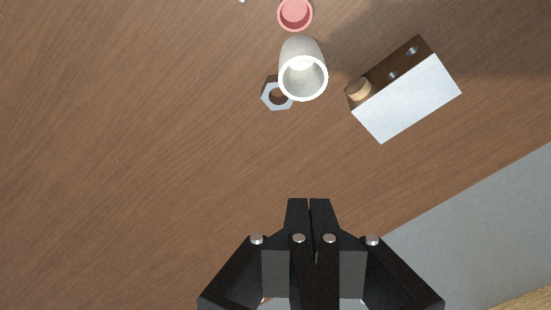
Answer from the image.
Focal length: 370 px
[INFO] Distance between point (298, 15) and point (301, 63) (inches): 2.2
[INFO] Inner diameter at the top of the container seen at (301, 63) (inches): 1.7
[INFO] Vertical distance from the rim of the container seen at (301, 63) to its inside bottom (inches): 2.4
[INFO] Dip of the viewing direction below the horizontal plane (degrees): 52
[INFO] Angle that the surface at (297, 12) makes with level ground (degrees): 0
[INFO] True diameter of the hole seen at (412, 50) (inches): 0.6
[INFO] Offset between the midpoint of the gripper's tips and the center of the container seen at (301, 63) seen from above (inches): 2.1
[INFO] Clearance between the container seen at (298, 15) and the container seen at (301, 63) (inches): 0.4
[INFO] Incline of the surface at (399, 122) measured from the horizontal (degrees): 0
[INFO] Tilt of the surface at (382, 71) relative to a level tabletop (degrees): 90
